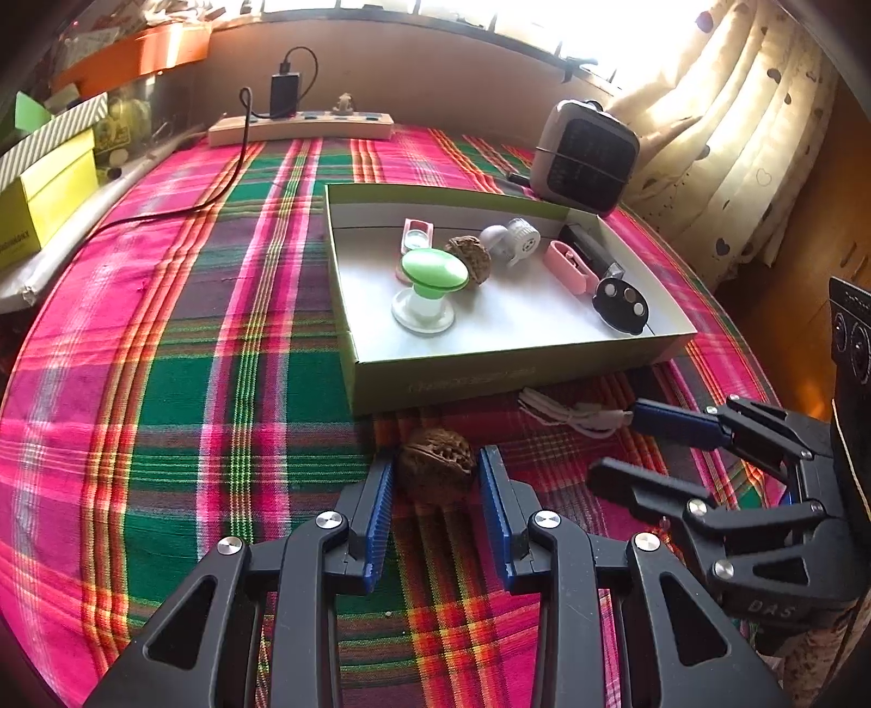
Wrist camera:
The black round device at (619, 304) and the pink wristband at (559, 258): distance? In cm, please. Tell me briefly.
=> About 5.6 cm apart.
